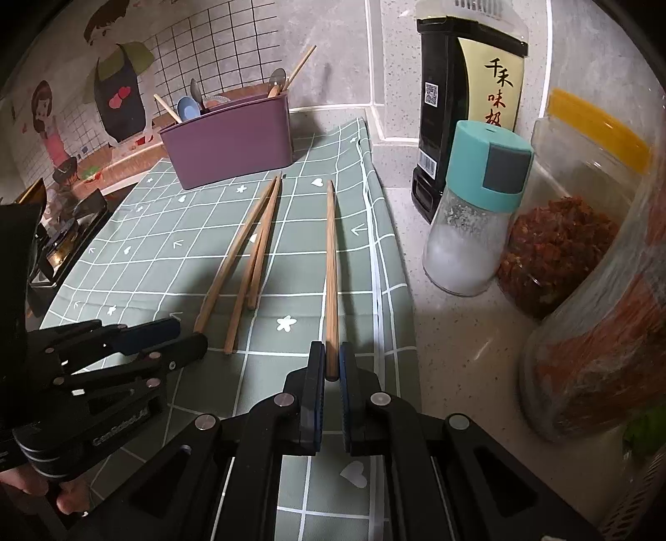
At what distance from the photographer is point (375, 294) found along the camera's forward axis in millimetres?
175

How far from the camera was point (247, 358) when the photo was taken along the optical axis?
0.156m

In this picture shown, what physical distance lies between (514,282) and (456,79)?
15.4cm

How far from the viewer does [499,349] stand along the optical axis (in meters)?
0.145

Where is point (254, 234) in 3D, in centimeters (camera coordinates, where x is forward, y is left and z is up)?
(23.8, 7.5, 4.6)

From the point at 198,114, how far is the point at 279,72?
13.7 cm

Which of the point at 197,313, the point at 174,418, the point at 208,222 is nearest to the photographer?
the point at 174,418

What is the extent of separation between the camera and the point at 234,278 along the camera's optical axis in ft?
0.666

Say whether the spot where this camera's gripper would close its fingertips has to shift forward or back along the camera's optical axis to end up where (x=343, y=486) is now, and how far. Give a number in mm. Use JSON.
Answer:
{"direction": "back", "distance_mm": 31}

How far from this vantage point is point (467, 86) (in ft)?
0.389

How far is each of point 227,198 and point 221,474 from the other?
299 mm

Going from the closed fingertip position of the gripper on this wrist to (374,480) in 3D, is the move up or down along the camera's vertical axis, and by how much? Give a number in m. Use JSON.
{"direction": "down", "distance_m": 0.061}

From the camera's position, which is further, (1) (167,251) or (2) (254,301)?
(1) (167,251)

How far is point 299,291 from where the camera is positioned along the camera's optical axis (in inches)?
7.34

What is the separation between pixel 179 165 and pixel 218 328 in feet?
0.888

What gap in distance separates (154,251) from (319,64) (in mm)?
378

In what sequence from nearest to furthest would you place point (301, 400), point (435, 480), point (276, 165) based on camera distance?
point (435, 480), point (301, 400), point (276, 165)

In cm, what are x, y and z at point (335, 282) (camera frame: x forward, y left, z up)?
(17.0, -0.2, 0.0)

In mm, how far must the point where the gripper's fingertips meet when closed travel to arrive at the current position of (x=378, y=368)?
30

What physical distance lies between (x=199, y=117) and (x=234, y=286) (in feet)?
0.779

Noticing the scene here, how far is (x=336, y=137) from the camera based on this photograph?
36.4 centimetres

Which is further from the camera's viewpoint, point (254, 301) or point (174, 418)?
point (254, 301)

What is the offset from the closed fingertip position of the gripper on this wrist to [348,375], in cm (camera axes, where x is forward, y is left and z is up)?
(-3.5, -0.5, 0.1)

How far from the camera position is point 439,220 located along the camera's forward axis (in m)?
0.157

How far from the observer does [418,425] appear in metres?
0.064

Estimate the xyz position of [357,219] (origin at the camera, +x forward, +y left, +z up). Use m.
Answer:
(0.230, -0.022, 0.058)

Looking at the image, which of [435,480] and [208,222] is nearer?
[435,480]
